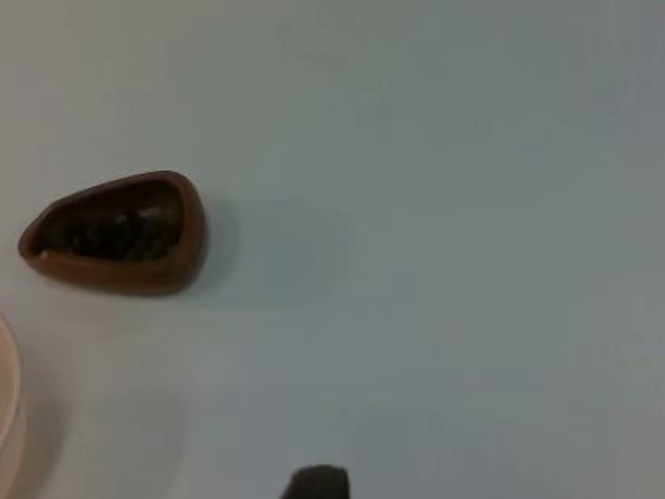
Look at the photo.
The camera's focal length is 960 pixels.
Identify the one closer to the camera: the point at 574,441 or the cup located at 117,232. the point at 574,441
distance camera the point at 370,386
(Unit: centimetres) approximately 45.5 centimetres
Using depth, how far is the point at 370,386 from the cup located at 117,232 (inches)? approximately 6.3 inches
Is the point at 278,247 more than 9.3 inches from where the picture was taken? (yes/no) yes
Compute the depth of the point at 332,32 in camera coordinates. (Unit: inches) approximately 25.4 inches
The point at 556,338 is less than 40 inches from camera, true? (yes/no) yes
